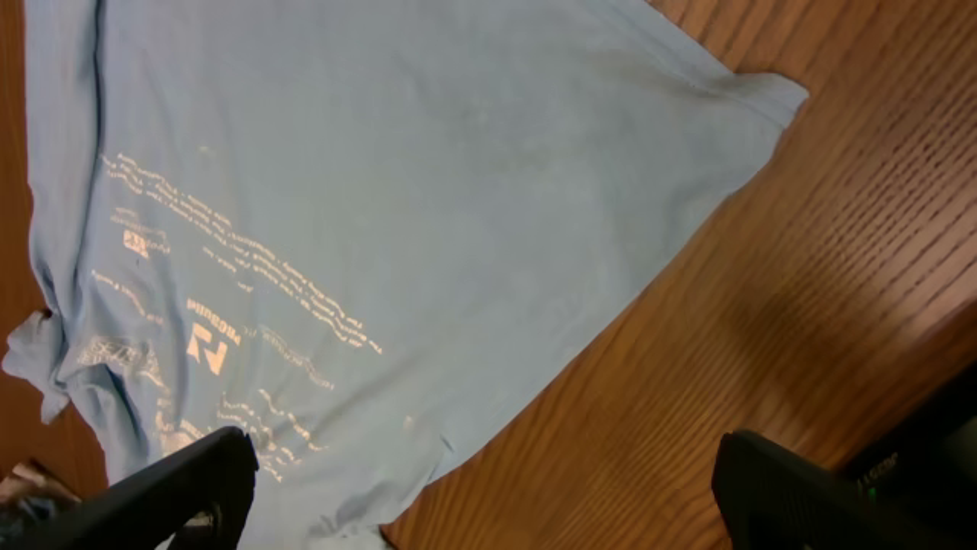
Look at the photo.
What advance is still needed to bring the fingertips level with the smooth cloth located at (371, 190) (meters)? Close to 0.213 m.
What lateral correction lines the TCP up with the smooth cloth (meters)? Should be 0.068 m left.
